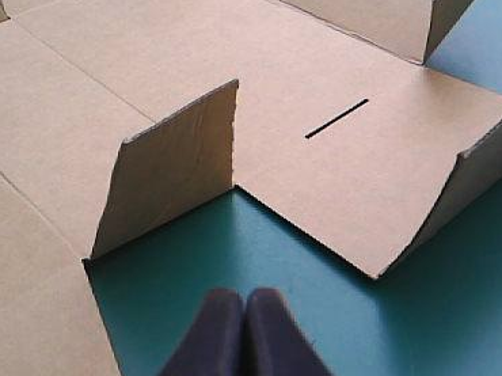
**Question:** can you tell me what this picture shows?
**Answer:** a flattened piece of brown cardboard with some flaps folded up lies on a teal-green surface, with the dark, blurry tips of a gripper at the bottom edge.

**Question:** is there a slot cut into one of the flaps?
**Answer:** yes, there's a thin dark slot in one of the flaps.

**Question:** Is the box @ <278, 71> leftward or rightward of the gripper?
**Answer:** right

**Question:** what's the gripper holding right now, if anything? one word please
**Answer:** nothing

